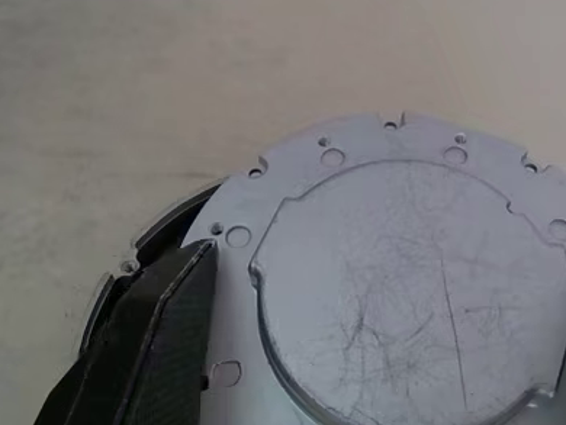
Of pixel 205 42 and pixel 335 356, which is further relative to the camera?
pixel 205 42

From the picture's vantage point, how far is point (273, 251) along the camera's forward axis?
102 millimetres

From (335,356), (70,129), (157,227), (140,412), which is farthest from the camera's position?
(70,129)

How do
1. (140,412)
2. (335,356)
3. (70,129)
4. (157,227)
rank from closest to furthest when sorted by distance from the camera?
(140,412)
(335,356)
(157,227)
(70,129)

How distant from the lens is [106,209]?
0.154m

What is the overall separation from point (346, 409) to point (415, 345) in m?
0.015

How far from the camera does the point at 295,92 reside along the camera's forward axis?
0.185m

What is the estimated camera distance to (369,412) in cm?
8.5

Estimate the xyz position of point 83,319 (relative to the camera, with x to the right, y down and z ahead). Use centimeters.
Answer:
(-4.5, 2.4, 13.5)

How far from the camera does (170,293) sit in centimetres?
8.2

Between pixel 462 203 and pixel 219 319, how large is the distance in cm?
4.8

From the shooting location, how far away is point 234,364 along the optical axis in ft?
0.311

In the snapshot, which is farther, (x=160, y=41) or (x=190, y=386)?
(x=160, y=41)

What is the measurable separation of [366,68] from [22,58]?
0.370 ft

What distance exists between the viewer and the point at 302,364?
0.295 feet

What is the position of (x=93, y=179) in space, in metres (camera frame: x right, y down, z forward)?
(-0.051, -0.009, 0.160)

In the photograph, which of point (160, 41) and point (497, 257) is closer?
point (497, 257)

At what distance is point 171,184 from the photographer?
6.32 inches

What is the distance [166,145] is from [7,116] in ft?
0.157

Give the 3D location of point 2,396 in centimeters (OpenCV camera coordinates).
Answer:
(-5.7, 3.8, 12.4)

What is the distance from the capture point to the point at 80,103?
17.8cm

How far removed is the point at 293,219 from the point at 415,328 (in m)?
0.029

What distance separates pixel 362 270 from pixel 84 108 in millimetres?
115
